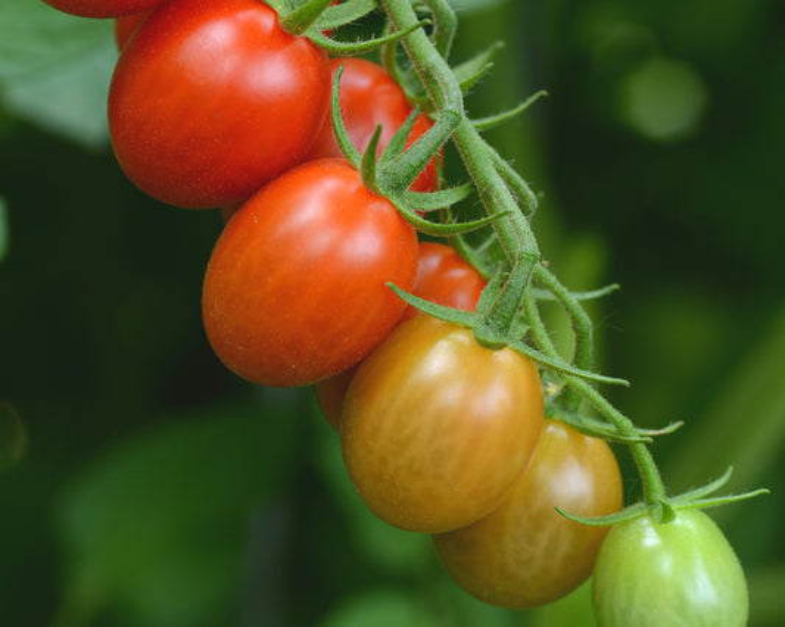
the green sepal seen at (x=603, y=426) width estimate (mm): 3
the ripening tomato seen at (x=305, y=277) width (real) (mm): 32
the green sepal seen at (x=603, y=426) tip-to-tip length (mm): 20
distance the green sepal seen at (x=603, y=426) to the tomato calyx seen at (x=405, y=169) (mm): 51
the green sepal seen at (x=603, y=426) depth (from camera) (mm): 230
